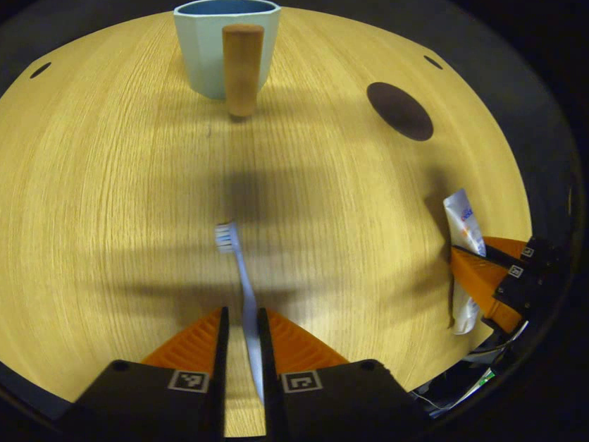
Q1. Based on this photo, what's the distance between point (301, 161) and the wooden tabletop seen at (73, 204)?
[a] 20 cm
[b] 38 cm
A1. a

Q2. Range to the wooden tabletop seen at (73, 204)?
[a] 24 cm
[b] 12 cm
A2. b

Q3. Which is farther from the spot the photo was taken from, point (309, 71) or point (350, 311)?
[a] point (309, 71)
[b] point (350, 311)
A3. a

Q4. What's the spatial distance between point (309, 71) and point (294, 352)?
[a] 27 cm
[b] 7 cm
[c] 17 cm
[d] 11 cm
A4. a

